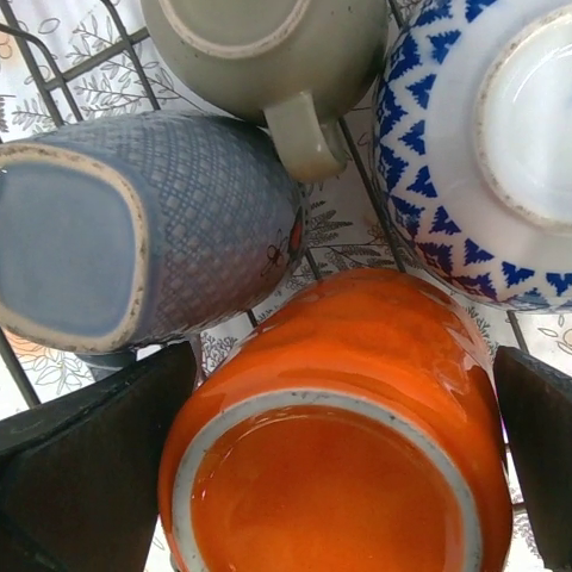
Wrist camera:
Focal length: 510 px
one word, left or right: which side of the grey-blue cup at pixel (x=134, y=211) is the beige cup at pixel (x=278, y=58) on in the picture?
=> right
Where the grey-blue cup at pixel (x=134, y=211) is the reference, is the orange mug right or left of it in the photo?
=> right
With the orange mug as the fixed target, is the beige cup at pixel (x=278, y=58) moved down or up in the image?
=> down
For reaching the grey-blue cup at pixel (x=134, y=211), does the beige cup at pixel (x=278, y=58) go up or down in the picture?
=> down
